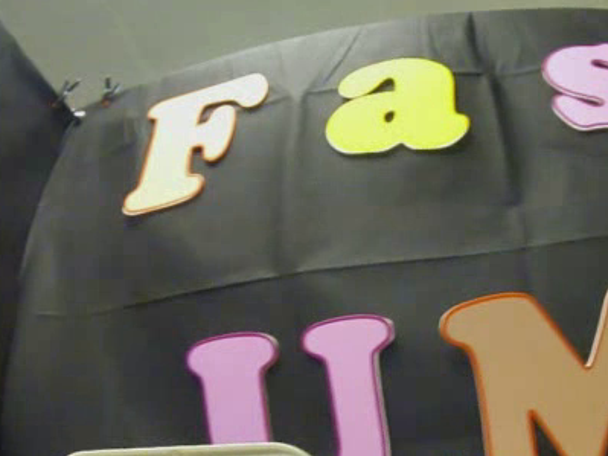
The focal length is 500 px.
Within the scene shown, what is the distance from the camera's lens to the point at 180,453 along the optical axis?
0.845 ft

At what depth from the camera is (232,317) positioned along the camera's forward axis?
67.6 centimetres

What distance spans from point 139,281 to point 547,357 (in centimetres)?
62.7

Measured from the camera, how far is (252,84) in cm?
92.8

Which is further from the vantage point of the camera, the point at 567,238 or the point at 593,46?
the point at 593,46

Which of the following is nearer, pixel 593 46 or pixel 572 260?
pixel 572 260

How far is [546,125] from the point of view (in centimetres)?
67.2

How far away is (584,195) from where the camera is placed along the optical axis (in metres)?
0.592

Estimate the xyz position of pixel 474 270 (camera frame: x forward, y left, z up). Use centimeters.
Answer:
(59.3, -22.0, -6.1)

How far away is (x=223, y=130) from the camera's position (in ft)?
2.878

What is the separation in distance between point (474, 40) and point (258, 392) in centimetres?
77.8

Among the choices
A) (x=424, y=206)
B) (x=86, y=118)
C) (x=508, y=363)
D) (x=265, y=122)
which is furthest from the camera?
(x=86, y=118)

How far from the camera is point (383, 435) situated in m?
0.533

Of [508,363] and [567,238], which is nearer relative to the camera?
[508,363]

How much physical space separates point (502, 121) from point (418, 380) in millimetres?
473

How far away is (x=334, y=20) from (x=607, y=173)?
1832 mm

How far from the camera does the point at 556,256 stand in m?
0.564

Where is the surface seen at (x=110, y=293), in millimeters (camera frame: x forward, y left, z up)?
(770, 334, -105)

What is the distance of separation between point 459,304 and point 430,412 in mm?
160

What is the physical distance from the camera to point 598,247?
548 mm

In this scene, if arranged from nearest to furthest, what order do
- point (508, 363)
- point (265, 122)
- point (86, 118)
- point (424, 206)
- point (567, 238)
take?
point (508, 363), point (567, 238), point (424, 206), point (265, 122), point (86, 118)

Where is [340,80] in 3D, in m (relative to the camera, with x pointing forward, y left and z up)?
(0.858, -0.049, 0.310)

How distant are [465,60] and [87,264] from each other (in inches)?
30.60
